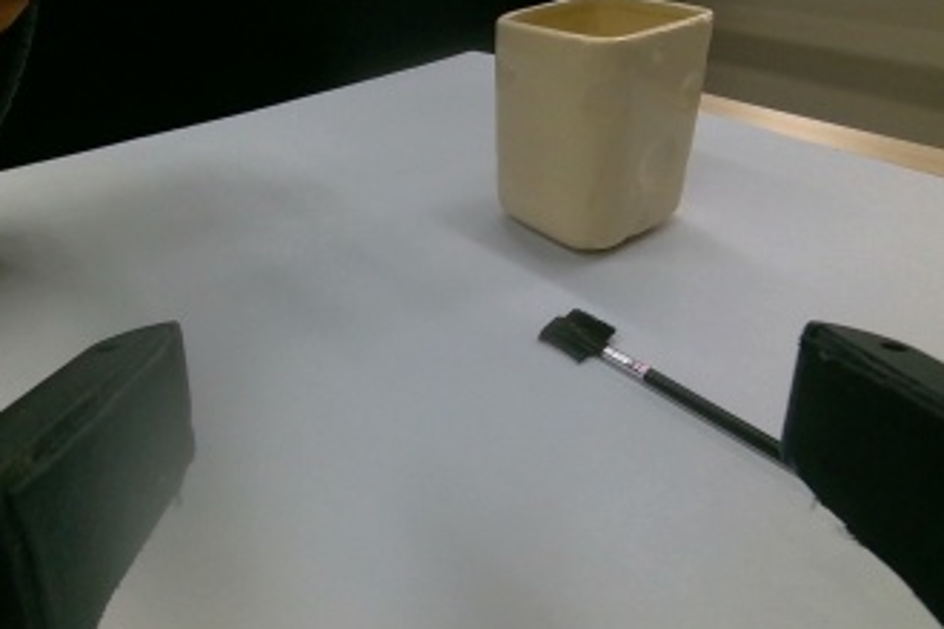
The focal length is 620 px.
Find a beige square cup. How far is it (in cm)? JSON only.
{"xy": [602, 52], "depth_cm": 26.1}
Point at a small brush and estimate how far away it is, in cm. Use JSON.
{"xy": [576, 333], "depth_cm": 27.0}
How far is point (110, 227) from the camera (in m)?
0.393
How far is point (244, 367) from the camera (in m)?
0.273
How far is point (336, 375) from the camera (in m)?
0.264
